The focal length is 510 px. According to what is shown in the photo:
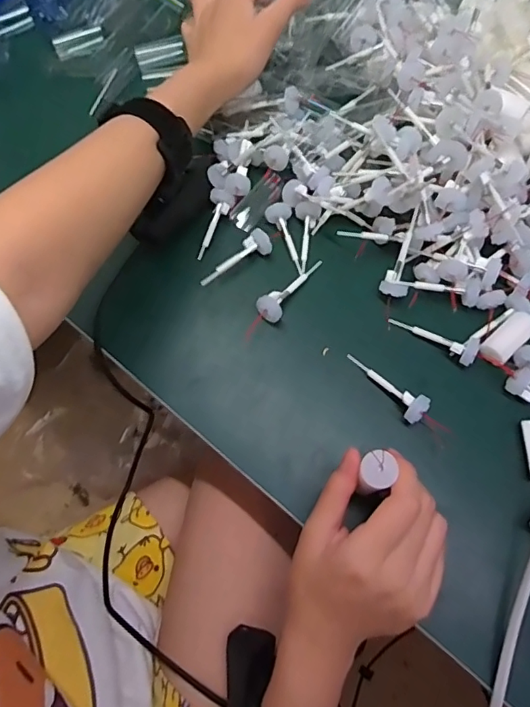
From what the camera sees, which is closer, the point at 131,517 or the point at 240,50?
the point at 240,50

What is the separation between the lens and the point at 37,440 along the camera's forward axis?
2.404 ft

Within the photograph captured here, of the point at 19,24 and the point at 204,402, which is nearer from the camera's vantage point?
the point at 204,402

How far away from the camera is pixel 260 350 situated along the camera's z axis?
385 millimetres

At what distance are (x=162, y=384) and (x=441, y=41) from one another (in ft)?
1.158

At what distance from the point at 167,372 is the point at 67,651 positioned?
23.2 cm

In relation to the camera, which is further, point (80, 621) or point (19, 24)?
point (19, 24)

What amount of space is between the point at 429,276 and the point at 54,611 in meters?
0.398

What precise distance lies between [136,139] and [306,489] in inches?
10.09

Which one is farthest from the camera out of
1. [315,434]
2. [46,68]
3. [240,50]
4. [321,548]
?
[46,68]

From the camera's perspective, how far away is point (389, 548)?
279 millimetres

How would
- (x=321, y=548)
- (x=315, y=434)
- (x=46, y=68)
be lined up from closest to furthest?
(x=321, y=548), (x=315, y=434), (x=46, y=68)

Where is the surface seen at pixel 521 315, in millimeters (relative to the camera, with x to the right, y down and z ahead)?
(185, -27, 368)

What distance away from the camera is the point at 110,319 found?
384 millimetres

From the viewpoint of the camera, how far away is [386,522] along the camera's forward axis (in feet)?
0.918

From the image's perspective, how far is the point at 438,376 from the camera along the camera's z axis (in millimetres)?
372

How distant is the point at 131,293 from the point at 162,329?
0.121 ft

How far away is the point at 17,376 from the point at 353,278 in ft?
0.831

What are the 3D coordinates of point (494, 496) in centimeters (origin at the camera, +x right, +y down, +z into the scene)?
(15.5, 9.6, 34.3)

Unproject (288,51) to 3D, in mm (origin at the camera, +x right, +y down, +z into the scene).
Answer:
(21, -267, 452)

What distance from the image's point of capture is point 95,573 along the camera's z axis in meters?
0.480

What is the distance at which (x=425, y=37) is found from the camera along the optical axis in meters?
0.419

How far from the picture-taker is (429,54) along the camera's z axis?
16.19 inches
